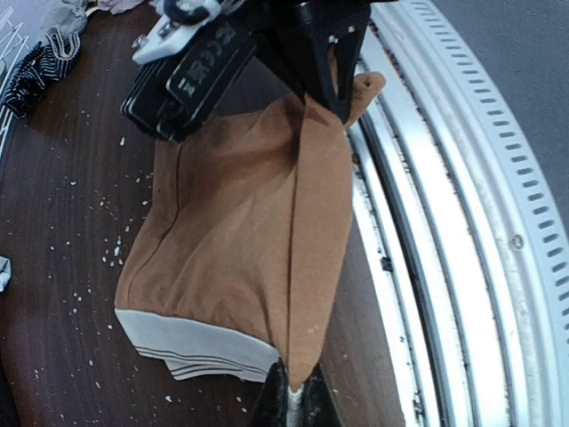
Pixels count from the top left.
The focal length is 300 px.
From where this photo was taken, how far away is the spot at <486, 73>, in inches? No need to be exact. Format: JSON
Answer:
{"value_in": 8}
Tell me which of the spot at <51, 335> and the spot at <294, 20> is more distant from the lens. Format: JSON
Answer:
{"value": "spot at <51, 335>"}
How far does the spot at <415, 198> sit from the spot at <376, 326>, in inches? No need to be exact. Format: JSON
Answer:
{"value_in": 4}
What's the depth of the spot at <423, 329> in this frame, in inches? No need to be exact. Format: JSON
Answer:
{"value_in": 7}
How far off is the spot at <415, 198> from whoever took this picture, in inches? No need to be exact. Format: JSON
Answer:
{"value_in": 8}
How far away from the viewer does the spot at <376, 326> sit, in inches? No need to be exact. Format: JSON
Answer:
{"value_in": 7}
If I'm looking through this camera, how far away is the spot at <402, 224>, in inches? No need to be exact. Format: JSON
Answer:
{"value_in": 8}
